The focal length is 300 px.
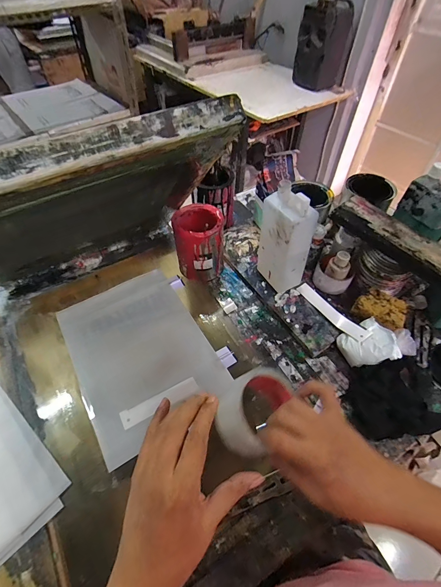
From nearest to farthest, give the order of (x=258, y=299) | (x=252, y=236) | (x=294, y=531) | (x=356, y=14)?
(x=294, y=531) → (x=258, y=299) → (x=252, y=236) → (x=356, y=14)

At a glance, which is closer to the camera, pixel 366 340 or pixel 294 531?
pixel 294 531

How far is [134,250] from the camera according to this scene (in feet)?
2.542

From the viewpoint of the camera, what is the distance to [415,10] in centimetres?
150.4

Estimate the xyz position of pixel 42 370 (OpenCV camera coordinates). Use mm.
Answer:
(-345, 149, 572)

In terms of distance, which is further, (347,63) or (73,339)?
(347,63)

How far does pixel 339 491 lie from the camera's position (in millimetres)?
278

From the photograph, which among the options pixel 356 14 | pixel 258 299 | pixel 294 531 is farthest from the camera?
pixel 356 14

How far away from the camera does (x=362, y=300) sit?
0.606 metres

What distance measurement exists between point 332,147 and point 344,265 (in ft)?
5.765

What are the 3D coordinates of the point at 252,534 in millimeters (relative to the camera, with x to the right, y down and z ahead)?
(45, 343, 420)

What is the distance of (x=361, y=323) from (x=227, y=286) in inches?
11.70

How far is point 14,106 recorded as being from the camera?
1.266 meters

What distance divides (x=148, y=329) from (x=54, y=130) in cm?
94.5

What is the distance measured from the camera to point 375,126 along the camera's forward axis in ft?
6.126

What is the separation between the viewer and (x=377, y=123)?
1.861 metres

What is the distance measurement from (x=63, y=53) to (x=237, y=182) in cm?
161.7

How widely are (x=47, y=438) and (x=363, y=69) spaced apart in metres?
2.203

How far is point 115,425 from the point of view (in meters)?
0.507

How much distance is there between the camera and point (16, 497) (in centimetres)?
44.1

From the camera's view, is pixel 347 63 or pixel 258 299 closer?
pixel 258 299

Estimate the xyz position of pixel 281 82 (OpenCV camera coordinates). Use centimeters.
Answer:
(35.7, -123.1, 172.3)

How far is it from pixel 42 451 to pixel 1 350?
236 mm
